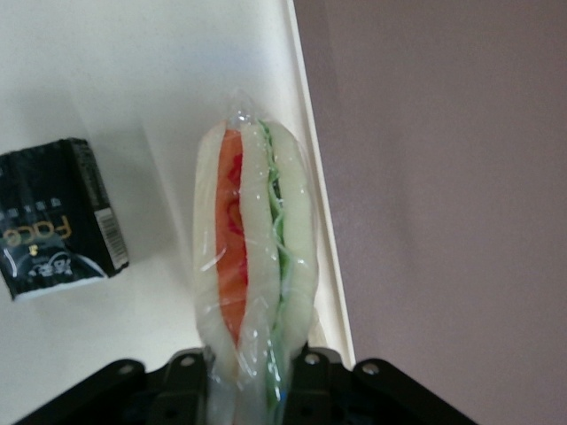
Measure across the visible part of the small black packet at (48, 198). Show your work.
Physical size ≈ 6.8 cm
Edge pixels: (35, 146), (69, 283)
Size in pixels = √((69 − 35)² + (283 − 146)²) = 141 px
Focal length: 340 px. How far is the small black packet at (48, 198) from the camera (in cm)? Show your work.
Distance = focal length × physical size ÷ size in pixels = 340 × 6.8 ÷ 141 = 16.4 cm
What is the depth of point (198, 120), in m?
0.194
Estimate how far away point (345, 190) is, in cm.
20.9
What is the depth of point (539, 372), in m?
0.239
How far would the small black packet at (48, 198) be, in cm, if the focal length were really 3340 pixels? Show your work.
Distance = focal length × physical size ÷ size in pixels = 3340 × 6.8 ÷ 141 = 161.1 cm
